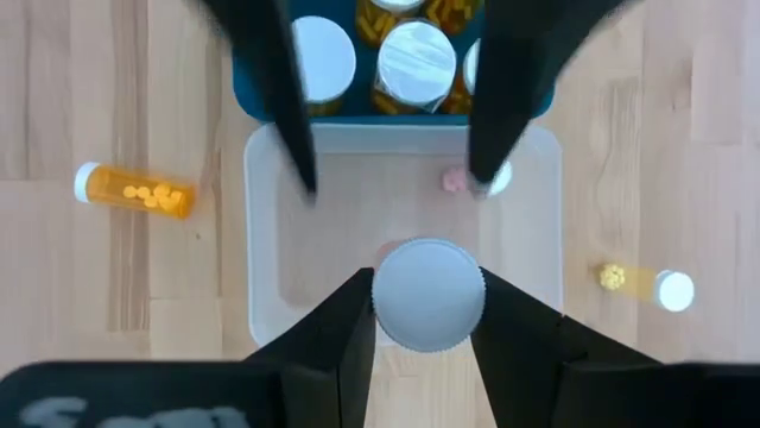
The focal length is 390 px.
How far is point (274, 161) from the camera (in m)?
0.270
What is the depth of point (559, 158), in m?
0.229
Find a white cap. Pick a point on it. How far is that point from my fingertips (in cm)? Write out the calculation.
Where the fingertips would meet: at (419, 280), depth ≈ 10.9 cm
White cap: at (429, 284), depth ≈ 8.7 cm
Ahead = object depth - fingertip depth = 8.7 - 10.9 = -2.2 cm
Right of the fingertips ≈ 0.0 cm
Down from the fingertips ≈ -0.3 cm
Distance = √(ahead² + right² + down²) = √((-2.2)² + 0.0² + (-0.3)²) = 2.2 cm
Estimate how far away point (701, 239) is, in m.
0.323
